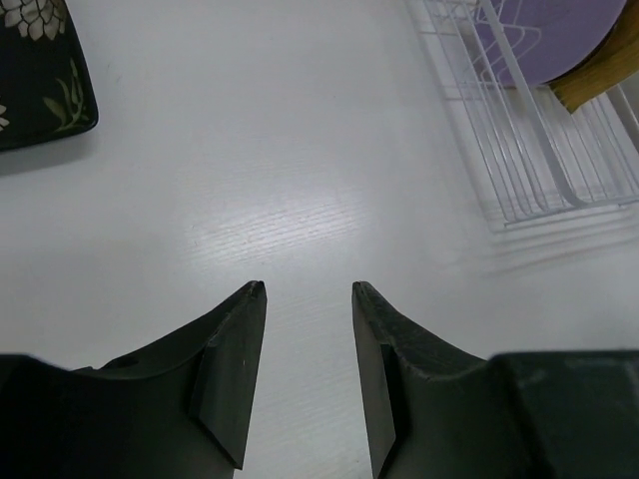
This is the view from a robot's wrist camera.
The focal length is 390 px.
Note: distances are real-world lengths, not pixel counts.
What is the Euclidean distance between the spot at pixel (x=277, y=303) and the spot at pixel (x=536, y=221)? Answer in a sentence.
distance from the spot at pixel (x=277, y=303) to the spot at pixel (x=536, y=221) is roughly 36.1cm
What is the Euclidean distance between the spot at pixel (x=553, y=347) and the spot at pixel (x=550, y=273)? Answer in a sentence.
distance from the spot at pixel (x=553, y=347) to the spot at pixel (x=550, y=273) is roughly 9.2cm
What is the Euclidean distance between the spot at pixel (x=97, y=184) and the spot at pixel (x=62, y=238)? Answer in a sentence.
distance from the spot at pixel (x=97, y=184) to the spot at pixel (x=62, y=238) is roughly 5.4cm
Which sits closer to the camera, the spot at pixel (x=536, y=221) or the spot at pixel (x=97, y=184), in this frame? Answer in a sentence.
For the spot at pixel (x=536, y=221) versus the spot at pixel (x=97, y=184), closer to the camera is the spot at pixel (x=97, y=184).
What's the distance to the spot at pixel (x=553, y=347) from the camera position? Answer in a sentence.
Along the camera's viewing axis, the spot at pixel (x=553, y=347) is 44.7cm out.
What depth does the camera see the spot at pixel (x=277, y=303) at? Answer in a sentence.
The camera is separated from the spot at pixel (x=277, y=303) by 35.7cm.
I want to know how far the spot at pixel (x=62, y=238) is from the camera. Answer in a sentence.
Looking through the camera, the spot at pixel (x=62, y=238) is about 31.6cm away.
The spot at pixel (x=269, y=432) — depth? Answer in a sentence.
The spot at pixel (x=269, y=432) lies at roughly 32.0cm from the camera.
